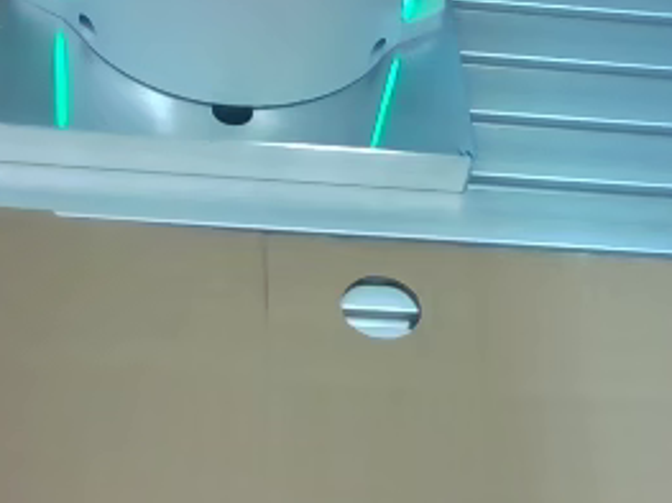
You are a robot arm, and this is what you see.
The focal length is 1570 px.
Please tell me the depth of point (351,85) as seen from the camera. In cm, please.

63.8 cm

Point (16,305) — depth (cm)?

57.0 cm

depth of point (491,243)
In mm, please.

627 mm

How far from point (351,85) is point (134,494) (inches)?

7.9 in

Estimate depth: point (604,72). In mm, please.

711 mm

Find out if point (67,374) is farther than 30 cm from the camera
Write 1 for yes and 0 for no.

1

